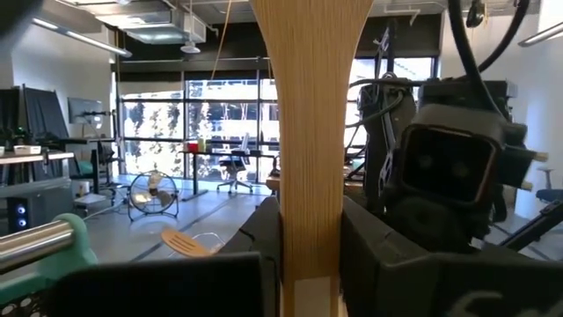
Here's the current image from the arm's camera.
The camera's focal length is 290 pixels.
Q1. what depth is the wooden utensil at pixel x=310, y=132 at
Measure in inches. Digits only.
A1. 3.3

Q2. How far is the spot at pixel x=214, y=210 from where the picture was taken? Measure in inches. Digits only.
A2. 150.7

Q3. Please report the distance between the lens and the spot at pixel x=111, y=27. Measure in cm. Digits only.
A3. 468.4

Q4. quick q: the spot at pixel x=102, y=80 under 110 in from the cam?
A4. no

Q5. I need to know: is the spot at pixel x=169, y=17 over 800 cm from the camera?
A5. no

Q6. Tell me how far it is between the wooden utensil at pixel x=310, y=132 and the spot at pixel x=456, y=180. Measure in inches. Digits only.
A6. 4.8

